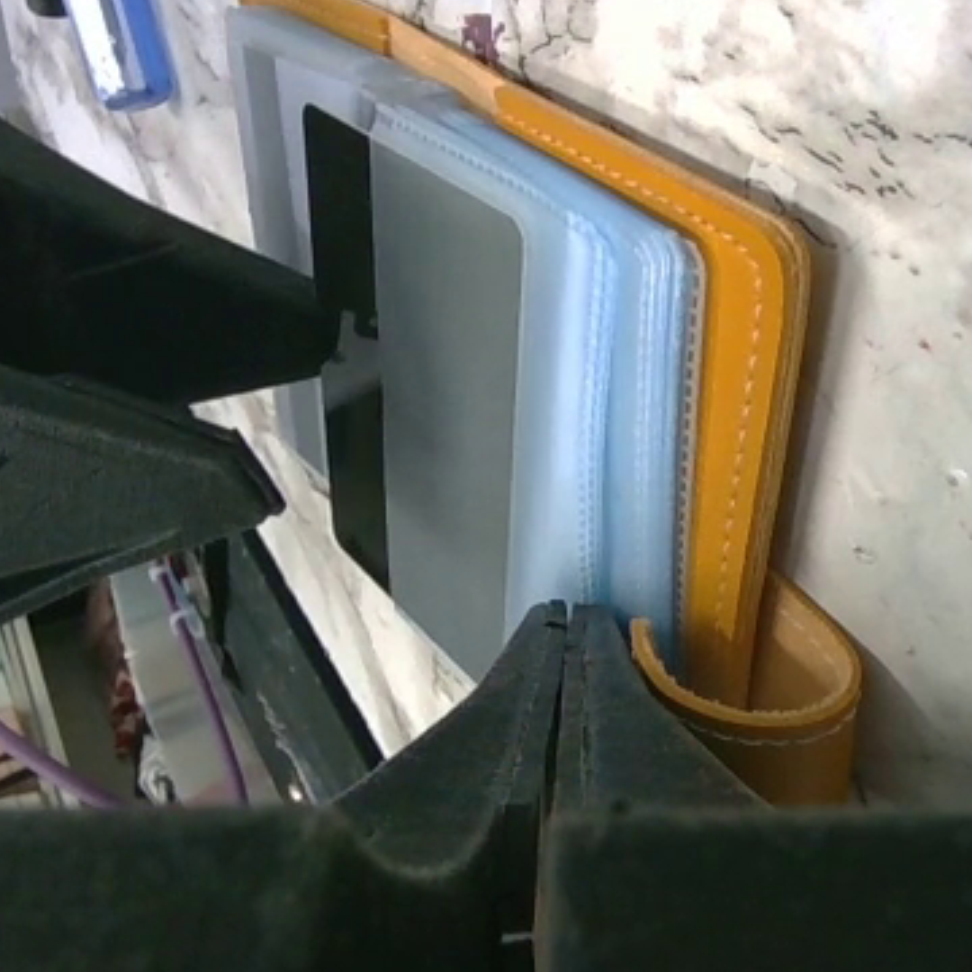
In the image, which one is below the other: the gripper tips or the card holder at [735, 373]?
The gripper tips

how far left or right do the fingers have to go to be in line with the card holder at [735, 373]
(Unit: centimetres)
Right: 1.8 cm

